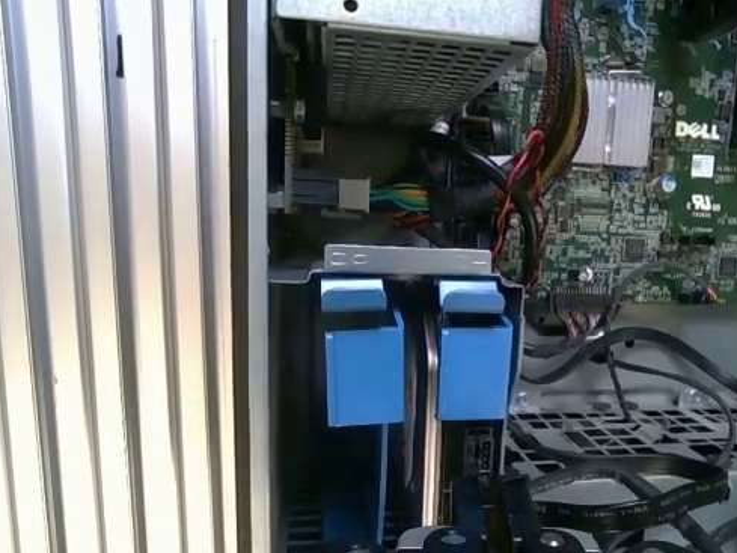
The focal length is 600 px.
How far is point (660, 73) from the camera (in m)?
0.30
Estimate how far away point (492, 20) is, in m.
0.14
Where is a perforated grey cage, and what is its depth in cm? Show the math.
Pixel: (422, 29)
Edge pixels: (323, 37), (538, 37)
Size in pixels = 538 − 323 = 215 px
Physical size ≈ 5.2 cm
Depth = focal length × physical size / size in pixels = 600 × 5.2 / 215 = 14.5 cm
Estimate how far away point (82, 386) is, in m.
0.29
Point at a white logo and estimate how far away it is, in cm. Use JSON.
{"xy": [707, 131], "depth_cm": 30.9}
